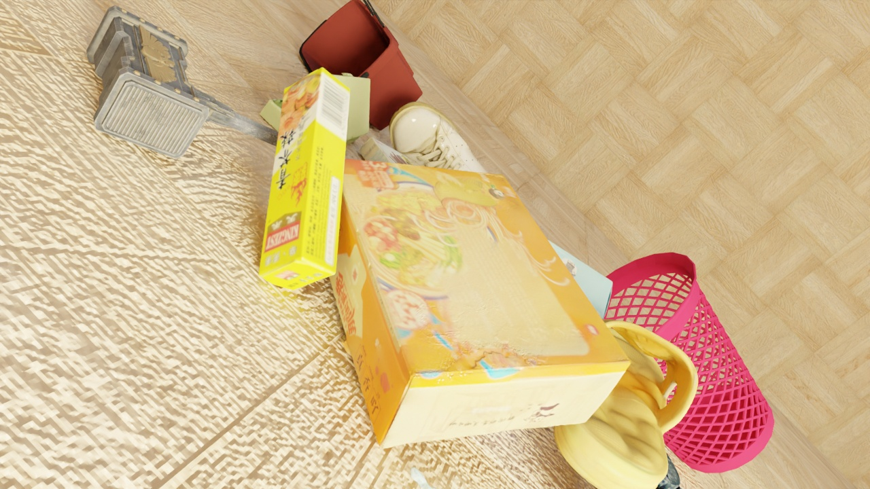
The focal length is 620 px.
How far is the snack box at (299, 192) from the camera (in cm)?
40.7
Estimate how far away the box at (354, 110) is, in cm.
67.0
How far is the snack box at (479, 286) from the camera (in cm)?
41.8
